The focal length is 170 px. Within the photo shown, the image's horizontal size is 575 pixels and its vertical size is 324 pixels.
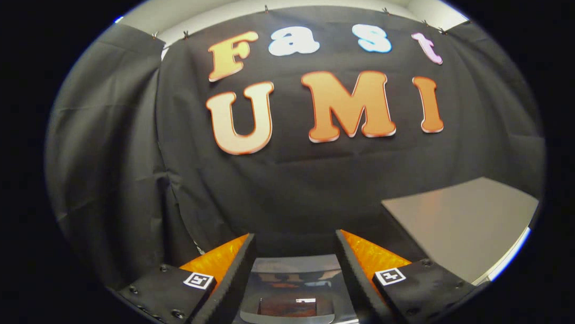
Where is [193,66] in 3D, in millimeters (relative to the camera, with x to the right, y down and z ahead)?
(-521, -606, 709)

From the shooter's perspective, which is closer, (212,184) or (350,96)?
(350,96)

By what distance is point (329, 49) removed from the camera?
2.050 feet

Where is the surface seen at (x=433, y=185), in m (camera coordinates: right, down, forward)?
(0.724, 0.130, 0.627)

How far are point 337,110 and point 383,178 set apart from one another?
38.3 centimetres

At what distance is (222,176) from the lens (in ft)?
2.57

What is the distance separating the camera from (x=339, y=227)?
714mm

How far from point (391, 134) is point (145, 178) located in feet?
3.64

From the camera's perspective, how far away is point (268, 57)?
0.67 m

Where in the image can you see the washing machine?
(290,308)

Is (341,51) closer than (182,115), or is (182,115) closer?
(341,51)

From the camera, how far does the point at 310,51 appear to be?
0.64 meters

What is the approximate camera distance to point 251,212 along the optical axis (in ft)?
2.58

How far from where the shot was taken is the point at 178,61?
2.244 ft

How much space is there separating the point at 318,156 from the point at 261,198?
1.089 feet

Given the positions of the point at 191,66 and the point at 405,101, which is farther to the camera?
the point at 191,66

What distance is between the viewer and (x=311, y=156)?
2.287ft

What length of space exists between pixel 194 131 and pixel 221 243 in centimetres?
69.1
